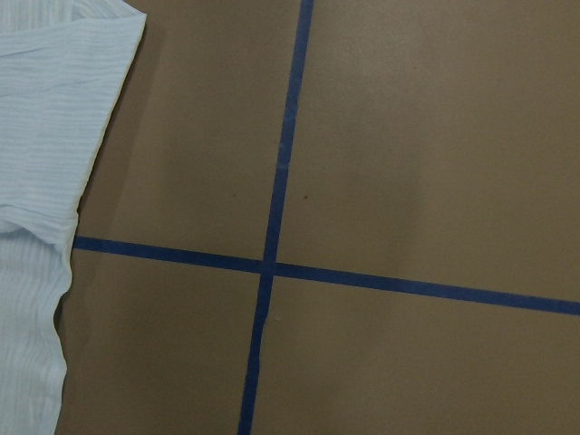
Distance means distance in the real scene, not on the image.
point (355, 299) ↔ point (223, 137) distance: 6.3 inches.
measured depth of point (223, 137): 12.7 inches.
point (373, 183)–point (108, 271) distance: 8.4 inches.
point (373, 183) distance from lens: 12.6 inches.
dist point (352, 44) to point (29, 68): 10.0 inches.
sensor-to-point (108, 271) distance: 12.5 inches.
